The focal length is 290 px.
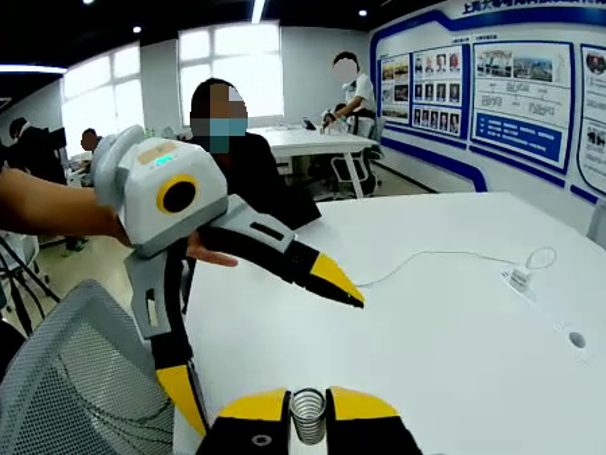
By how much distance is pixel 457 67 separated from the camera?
235.5 cm

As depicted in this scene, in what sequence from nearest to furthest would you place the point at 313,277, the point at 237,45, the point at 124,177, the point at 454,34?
the point at 124,177
the point at 313,277
the point at 454,34
the point at 237,45

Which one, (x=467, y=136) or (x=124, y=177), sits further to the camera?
(x=467, y=136)

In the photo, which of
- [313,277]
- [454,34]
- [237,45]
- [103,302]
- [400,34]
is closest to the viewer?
[313,277]

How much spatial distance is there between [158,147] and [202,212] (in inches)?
2.17

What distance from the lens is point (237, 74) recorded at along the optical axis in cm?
404.8

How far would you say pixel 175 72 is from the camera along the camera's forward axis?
381.9 centimetres

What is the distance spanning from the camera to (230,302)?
1.443 ft

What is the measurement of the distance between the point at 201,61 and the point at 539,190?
4798 millimetres

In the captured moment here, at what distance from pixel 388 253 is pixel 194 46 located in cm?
481.7

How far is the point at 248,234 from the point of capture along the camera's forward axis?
0.204m

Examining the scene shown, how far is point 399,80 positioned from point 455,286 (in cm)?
393.8

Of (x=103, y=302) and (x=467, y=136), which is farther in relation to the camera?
(x=467, y=136)

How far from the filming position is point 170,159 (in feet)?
0.488

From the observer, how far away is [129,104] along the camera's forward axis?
3.813 m

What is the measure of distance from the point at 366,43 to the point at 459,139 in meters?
2.747

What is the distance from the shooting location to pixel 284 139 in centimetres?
245.4

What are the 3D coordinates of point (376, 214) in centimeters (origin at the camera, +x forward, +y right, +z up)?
(75.0, 19.7, 3.7)

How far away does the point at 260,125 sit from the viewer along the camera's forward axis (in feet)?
14.544

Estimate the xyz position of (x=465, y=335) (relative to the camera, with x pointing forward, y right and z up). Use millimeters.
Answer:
(336, 233, -150)

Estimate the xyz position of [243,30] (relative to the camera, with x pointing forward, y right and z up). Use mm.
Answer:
(3764, -985, 3262)

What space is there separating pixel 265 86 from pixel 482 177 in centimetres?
346.4

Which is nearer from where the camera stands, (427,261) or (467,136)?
(427,261)
